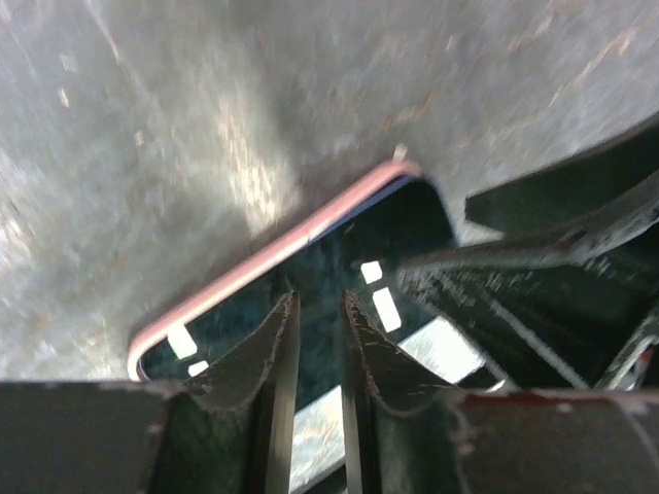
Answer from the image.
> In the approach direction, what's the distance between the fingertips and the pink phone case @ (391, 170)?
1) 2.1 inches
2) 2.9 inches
2
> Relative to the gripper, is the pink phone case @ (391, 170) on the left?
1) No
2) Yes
1
